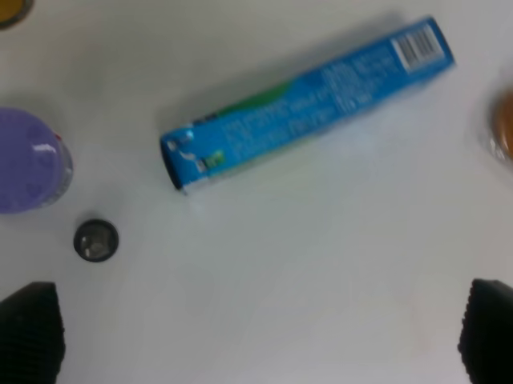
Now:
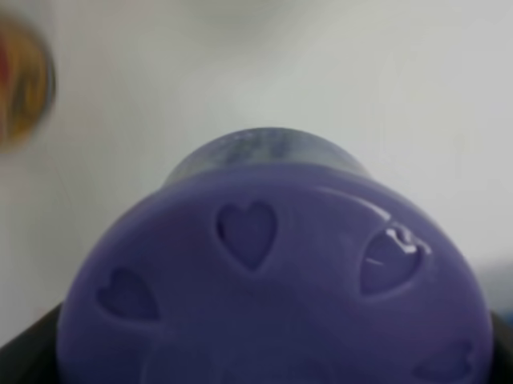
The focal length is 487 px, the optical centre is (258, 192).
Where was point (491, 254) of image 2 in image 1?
[333, 36]
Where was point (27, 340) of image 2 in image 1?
on the gripper
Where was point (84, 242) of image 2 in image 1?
[75, 80]
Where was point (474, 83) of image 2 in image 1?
out of view
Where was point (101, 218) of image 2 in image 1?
[83, 63]
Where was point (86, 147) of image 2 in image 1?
[67, 22]
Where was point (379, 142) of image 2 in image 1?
out of view
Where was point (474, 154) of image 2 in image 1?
out of view
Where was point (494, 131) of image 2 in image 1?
out of view
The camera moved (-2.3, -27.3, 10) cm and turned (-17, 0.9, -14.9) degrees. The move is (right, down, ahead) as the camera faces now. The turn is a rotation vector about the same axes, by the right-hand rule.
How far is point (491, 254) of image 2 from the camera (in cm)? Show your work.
In image 1: (333, 36)
Lens distortion: small
Corrected for the turn = (333, 36) rotated by (17, -0.9, 14.9) degrees = (399, -114)
Shift in y = -114 − 254 = -368 px
Pixels from centre = -114 − 192 = -306 px
Depth = (focal length × move down − pixels from centre × move ahead) ÷ shift = (487 × (-27.3) − (-306) × 10) ÷ (-368) = (-13295.1 − (-3060)) ÷ (-368) = -10235.1 ÷ (-368) = 27.8 cm
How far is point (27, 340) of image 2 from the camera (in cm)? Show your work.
In image 1: it moves with the camera, so can't triangulate
Depth by eye ≈ 8.7 cm
